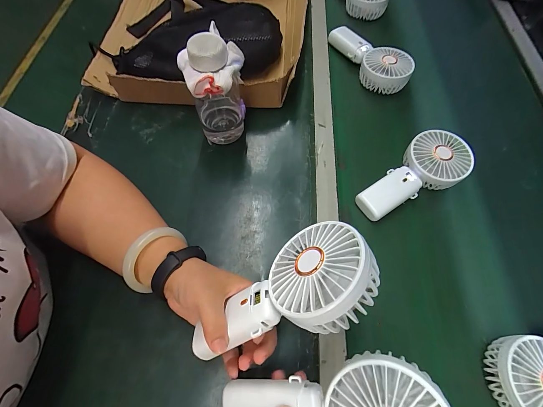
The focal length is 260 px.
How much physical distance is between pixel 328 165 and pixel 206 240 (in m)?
0.213

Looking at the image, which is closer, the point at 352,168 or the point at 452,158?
the point at 452,158

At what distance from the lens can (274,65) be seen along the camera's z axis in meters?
0.488

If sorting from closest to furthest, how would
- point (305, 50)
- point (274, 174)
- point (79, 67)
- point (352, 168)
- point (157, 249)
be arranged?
point (157, 249) → point (274, 174) → point (305, 50) → point (352, 168) → point (79, 67)

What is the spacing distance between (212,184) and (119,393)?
0.868 feet

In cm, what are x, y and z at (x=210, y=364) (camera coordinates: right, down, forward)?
(-6.7, 17.6, 28.9)

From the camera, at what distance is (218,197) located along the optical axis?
0.383 metres

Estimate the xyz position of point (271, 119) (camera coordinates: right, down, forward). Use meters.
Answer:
(-0.001, -0.144, 0.449)

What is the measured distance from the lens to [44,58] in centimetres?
147.2

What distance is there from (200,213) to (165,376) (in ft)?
0.637

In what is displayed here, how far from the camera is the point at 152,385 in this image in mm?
284

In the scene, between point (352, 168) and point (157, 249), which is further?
point (352, 168)

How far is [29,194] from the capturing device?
0.839ft

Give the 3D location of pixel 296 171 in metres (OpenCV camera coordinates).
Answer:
(0.038, -0.048, 0.395)

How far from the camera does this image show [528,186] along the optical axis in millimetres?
421

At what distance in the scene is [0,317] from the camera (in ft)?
0.648

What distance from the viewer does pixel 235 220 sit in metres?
0.365

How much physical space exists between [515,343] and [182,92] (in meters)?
0.523

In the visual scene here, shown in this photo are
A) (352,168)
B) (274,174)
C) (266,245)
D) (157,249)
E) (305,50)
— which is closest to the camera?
(157,249)

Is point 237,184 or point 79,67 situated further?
point 79,67

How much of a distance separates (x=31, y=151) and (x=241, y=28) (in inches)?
14.04

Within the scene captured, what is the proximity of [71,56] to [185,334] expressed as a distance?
1819 millimetres

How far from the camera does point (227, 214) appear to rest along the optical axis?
36.9 cm
